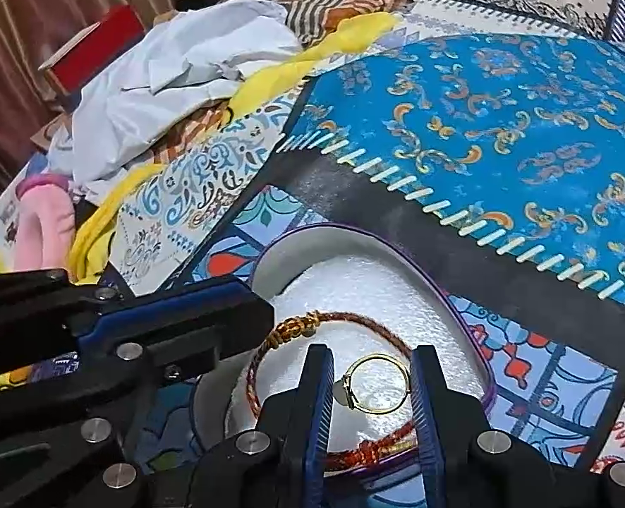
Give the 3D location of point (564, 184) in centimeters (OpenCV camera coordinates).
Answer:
(12.2, -3.4, 18.6)

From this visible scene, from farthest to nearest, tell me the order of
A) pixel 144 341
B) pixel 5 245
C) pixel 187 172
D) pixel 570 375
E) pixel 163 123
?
pixel 5 245, pixel 163 123, pixel 187 172, pixel 570 375, pixel 144 341

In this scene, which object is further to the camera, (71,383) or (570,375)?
(570,375)

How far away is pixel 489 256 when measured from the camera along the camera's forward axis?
183mm

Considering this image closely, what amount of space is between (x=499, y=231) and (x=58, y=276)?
0.18 m

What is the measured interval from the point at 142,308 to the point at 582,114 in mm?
244

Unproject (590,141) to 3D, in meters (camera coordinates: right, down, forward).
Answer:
(0.145, -0.061, 0.192)

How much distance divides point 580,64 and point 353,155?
0.20 meters

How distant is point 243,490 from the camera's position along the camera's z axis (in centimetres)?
6.8

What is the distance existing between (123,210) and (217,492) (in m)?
0.29

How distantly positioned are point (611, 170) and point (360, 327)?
14.9 cm

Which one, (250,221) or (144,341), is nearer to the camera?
(144,341)

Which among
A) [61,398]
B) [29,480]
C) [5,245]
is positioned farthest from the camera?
[5,245]

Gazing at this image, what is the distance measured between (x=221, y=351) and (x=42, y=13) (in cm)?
174.3

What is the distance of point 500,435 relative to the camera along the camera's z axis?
7.5cm

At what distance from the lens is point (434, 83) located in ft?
0.77

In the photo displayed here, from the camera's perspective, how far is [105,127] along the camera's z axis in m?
0.63

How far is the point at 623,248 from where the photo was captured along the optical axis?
0.16 m

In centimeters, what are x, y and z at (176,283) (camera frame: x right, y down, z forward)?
(-7.0, 1.5, 21.8)

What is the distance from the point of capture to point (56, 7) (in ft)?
4.08

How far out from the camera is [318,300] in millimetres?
167

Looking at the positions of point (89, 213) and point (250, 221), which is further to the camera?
point (89, 213)

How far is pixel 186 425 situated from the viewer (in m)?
0.17
